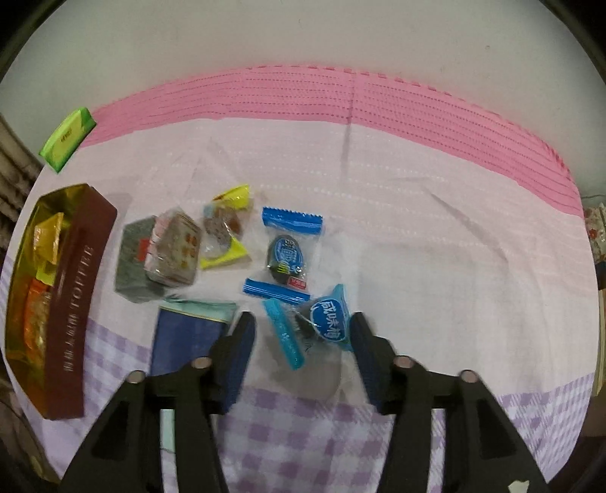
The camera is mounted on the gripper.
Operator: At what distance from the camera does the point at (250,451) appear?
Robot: 11.3 cm
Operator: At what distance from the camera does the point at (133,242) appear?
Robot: 14.2 cm
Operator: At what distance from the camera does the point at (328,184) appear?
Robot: 18.1 cm
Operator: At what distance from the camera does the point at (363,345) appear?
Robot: 8.7 cm
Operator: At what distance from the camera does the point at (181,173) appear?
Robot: 19.5 cm
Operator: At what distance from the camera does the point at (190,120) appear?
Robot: 22.8 cm
